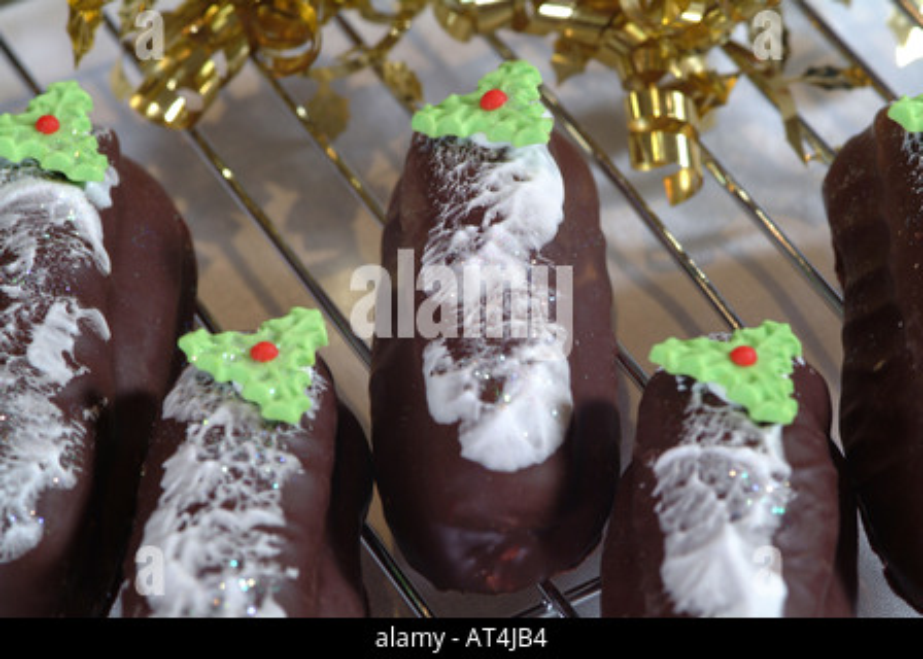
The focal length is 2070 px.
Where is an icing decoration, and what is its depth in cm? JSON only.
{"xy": [266, 373], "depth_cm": 33.1}
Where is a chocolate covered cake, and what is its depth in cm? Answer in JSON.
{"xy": [495, 347], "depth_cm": 33.7}
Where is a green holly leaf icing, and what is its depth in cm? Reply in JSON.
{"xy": [736, 377], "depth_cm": 32.5}
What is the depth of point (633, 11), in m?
0.403
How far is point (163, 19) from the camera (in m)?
0.418
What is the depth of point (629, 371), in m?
0.386
